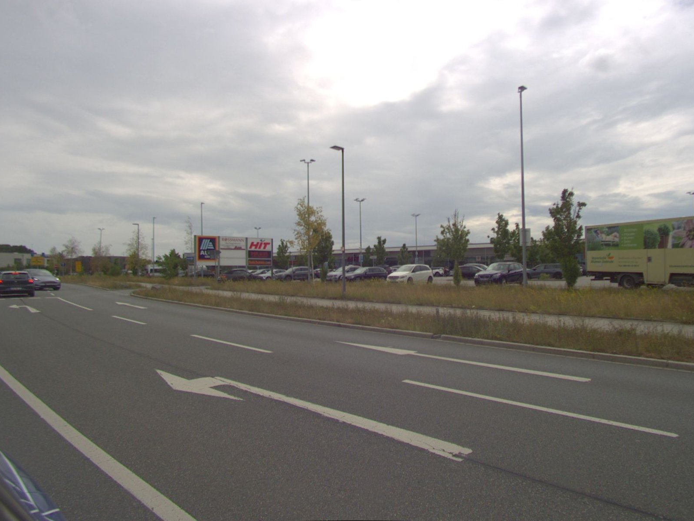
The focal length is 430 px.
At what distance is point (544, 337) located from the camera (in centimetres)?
893

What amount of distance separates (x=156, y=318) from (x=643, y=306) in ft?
49.4

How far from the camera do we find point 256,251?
44.3m

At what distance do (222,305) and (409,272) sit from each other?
16.6 metres

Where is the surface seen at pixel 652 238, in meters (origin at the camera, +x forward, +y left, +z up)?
(20.61, -14.82, 1.07)

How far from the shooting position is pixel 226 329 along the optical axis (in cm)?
1115

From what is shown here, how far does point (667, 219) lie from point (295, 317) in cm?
1814

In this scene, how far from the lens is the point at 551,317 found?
13.0m

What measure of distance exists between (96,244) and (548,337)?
266ft

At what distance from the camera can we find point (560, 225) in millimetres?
20796

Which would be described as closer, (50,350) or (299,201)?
(50,350)

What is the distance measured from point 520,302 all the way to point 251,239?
33.1 metres

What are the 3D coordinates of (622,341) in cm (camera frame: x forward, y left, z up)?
(782, -506, -143)

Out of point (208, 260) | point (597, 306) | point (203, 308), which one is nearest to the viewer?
point (597, 306)

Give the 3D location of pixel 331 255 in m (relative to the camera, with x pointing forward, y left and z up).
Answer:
(35.50, 1.28, 0.39)

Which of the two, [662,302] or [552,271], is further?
[552,271]

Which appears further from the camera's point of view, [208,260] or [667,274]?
[208,260]

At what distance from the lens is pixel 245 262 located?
43561 mm

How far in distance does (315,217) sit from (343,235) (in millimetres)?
5912

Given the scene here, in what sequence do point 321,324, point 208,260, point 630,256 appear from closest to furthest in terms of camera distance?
point 321,324 < point 630,256 < point 208,260

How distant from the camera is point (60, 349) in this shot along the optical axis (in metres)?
8.13

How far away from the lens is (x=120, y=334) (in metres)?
10.2

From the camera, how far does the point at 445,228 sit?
2550cm
